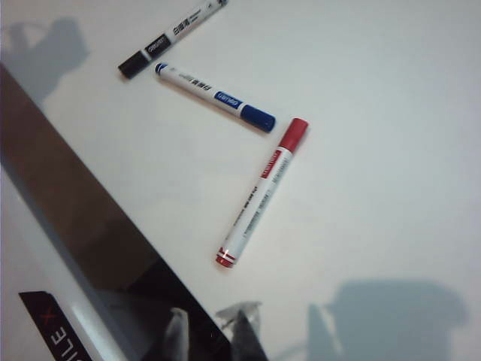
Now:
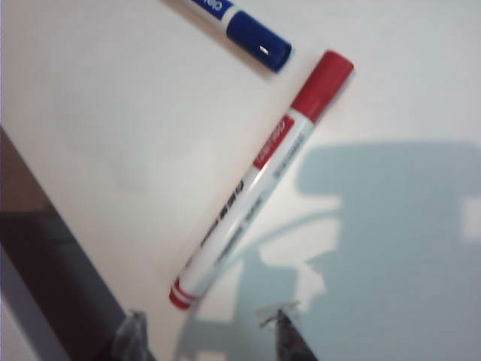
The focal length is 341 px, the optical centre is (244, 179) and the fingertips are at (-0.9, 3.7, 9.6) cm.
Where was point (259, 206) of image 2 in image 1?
[267, 199]
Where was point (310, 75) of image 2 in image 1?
[287, 130]
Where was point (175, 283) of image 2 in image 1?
[220, 251]
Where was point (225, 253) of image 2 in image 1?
[248, 229]
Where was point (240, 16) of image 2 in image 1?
[247, 107]
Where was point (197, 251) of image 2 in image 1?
[232, 229]
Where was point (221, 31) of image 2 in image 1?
[236, 114]
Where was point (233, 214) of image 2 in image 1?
[252, 205]
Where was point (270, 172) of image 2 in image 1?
[271, 179]
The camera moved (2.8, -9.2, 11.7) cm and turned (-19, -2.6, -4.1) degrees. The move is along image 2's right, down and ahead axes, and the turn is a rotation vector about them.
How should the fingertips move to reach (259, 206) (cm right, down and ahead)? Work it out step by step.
In image 1: (267, 199)
Lens distortion: small
Corrected for the turn = (267, 199) rotated by (19, 2.6, 4.1) degrees = (286, 86)
Disparity in y = 86 - 206 = -120 px
Pixels from centre = 86 - 179 = -93 px
Depth = (focal length * move down - pixels from centre * move ahead) / disparity = (341 * (-9.2) - (-93) * 11.7) / (-120) = (-3137.2 - (-1088.1)) / (-120) = -2049.1 / (-120) = 17.1 cm
Right of the camera = (x - centre x) * depth / focal length = (259 - 244) * 17.1 / 341 = 0.8 cm
Down from the camera = (y - centre y) * depth / focal length = (206 - 179) * 17.1 / 341 = 1.4 cm
From the fingertips = (right, down, depth) - fingertips = (0.8, 1.4, 17.1) - (-0.9, 3.7, 9.6) = (1.7, -2.3, 7.5) cm
Is that point where the fingertips would close? no
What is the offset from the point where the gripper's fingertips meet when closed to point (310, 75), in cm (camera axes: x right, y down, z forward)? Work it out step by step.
In image 1: (287, 130)
Lens distortion: small
Corrected for the turn = (287, 130) rotated by (19, 2.6, 4.1) degrees = (317, 8)
Disparity in y = 8 - 75 = -67 px
Pixels from centre = 8 - 179 = -171 px
Depth = (focal length * move down - pixels from centre * move ahead) / disparity = (341 * (-9.2) - (-171) * 11.7) / (-67) = (-3137.2 - (-2000.7)) / (-67) = -1136.5 / (-67) = 17.0 cm
Right of the camera = (x - centre x) * depth / focal length = (310 - 244) * 17.0 / 341 = 3.3 cm
Down from the camera = (y - centre y) * depth / focal length = (75 - 179) * 17.0 / 341 = -5.2 cm
From the fingertips = (right, down, depth) - fingertips = (3.3, -5.2, 17.0) - (-0.9, 3.7, 9.6) = (4.2, -8.9, 7.4) cm
Is that point where the fingertips would close? no
